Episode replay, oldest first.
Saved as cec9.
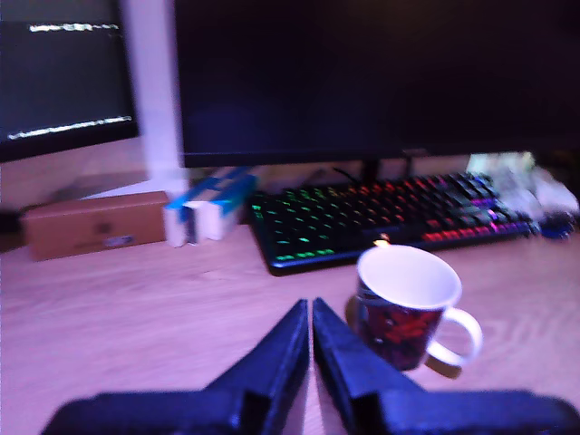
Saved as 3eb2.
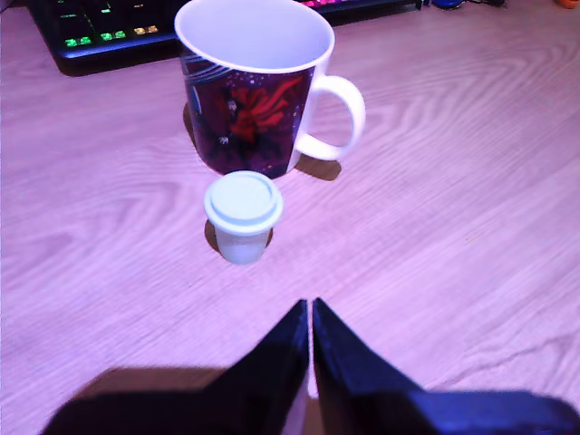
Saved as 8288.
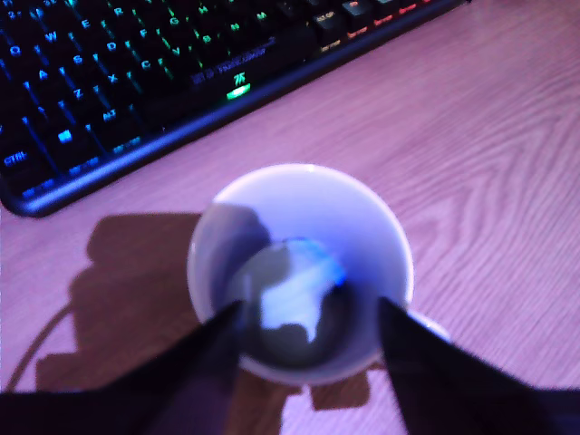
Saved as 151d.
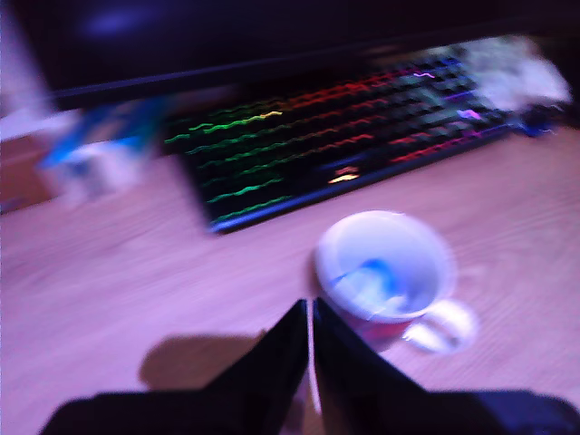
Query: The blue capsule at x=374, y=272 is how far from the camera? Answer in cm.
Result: 33.7 cm.
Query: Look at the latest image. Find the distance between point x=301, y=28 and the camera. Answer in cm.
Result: 30.8 cm.
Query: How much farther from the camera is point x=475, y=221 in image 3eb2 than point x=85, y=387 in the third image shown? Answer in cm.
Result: 5.2 cm.
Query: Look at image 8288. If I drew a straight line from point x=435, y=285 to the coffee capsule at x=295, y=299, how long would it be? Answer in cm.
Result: 8.7 cm.
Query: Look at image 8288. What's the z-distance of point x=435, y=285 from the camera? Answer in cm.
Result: 25.0 cm.
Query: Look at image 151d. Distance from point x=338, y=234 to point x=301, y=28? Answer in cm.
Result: 15.8 cm.
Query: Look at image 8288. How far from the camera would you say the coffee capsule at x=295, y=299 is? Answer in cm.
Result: 23.1 cm.
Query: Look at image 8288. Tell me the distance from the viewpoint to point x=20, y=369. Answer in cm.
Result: 20.5 cm.
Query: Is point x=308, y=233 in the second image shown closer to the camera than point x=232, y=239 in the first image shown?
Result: Yes.
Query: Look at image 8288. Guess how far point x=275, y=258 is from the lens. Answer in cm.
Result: 23.8 cm.
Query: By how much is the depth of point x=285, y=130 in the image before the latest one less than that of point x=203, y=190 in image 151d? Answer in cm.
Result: 6.7 cm.
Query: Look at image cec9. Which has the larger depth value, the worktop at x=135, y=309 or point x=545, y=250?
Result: Point x=545, y=250.
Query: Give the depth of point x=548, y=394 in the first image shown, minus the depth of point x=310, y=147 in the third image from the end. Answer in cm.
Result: 9.3 cm.
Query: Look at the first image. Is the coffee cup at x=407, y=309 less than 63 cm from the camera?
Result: Yes.
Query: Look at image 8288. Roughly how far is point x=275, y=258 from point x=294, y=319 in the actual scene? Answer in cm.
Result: 3.7 cm.
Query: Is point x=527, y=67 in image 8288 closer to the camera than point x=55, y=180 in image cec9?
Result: Yes.
